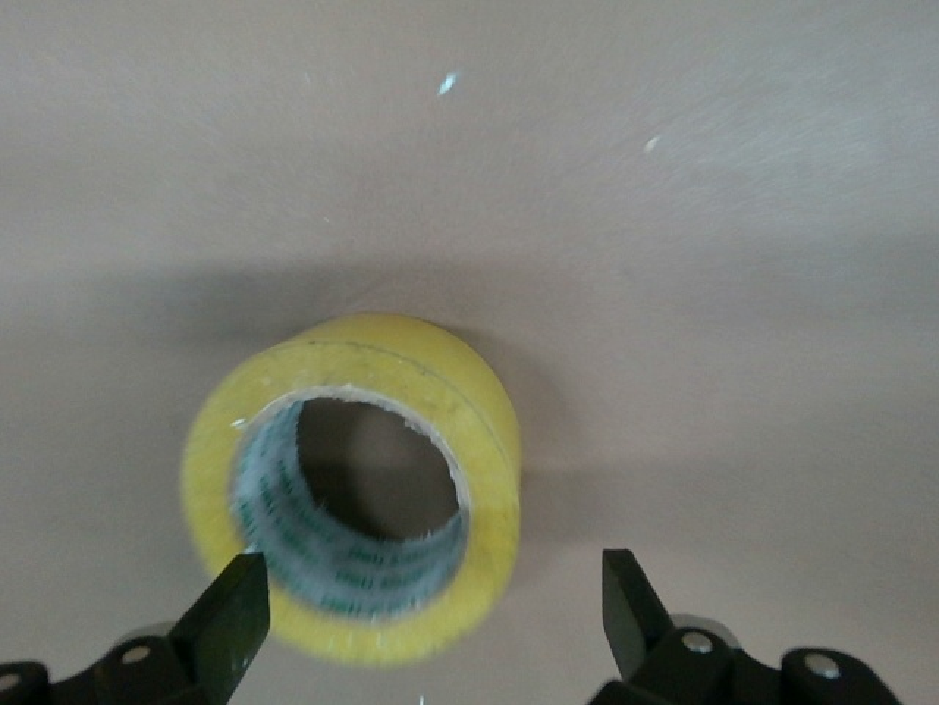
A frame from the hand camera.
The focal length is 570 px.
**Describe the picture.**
A roll of yellowish tape with a printed pale core sits on a plain beige-grey surface, with two black gripper fingers at the bottom edge.

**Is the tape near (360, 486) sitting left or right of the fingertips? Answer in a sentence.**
Horizontally, the tape near (360, 486) is offset from the gripper to the left.

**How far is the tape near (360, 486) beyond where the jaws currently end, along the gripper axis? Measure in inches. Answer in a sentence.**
To be level with the tape near (360, 486), the gripper must still advance 2.7 inches.

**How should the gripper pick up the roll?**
Grip it firmly across its outer sides, or pinch the ring's wall with one finger inside the hole.

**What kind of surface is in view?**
A plain, smooth beige-grey surface

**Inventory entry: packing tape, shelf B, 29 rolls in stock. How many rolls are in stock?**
There are 29 rolls in stock.

